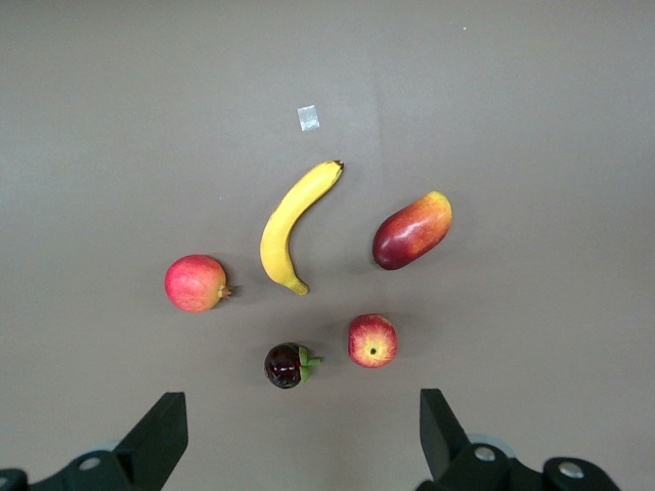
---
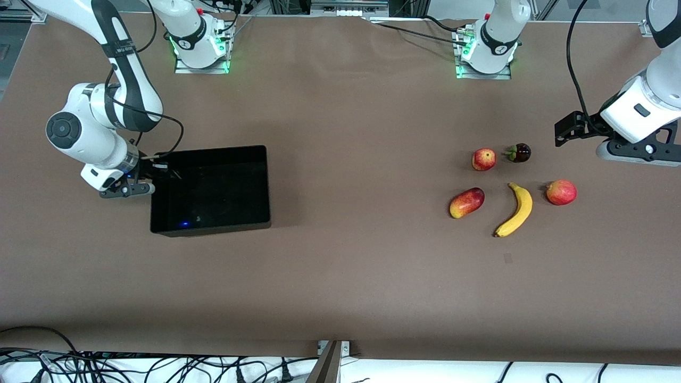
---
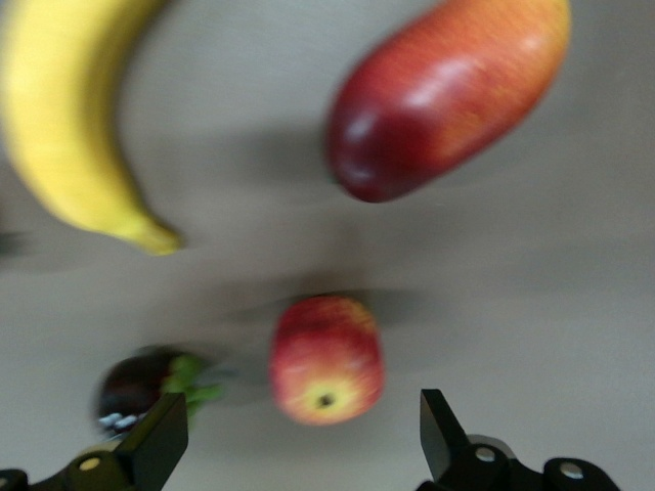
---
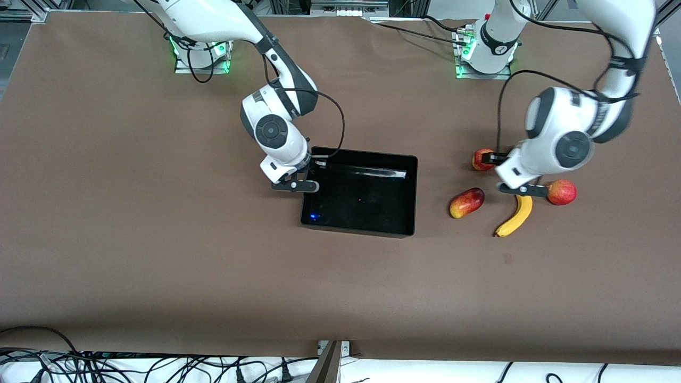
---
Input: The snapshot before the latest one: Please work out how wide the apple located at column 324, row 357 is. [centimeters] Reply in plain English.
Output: Edge to edge, the apple located at column 324, row 357 spans 6.4 cm.
